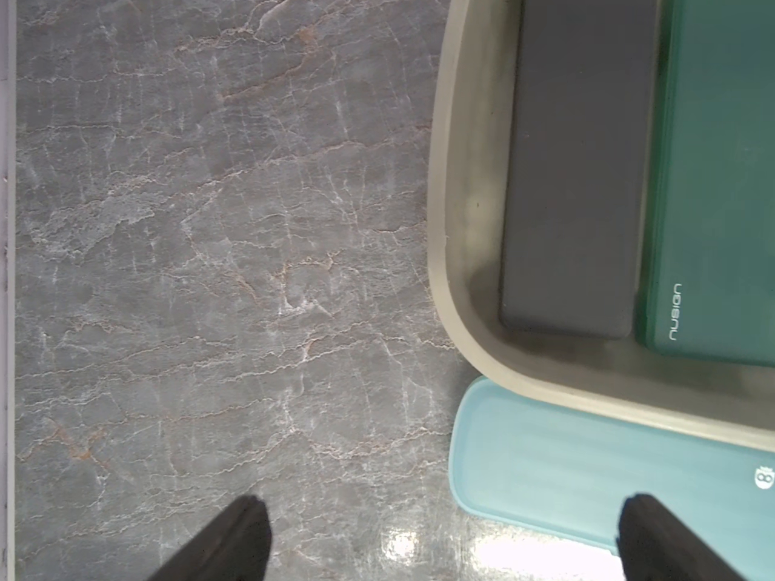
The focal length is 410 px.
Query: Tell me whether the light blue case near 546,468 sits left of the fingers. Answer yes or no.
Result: no
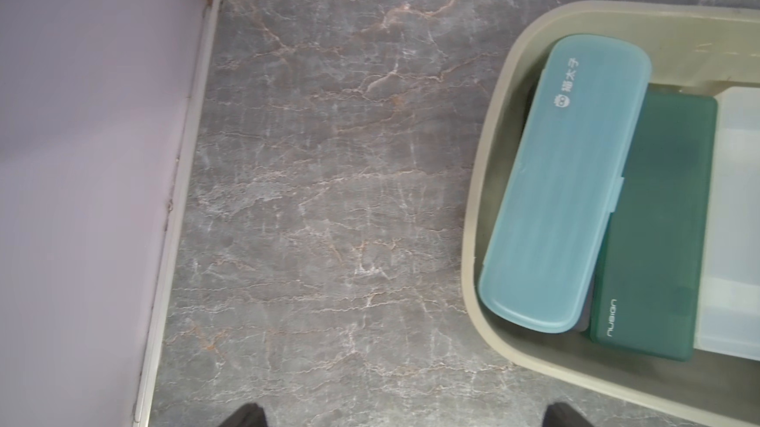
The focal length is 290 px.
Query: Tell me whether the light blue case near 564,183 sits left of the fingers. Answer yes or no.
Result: no
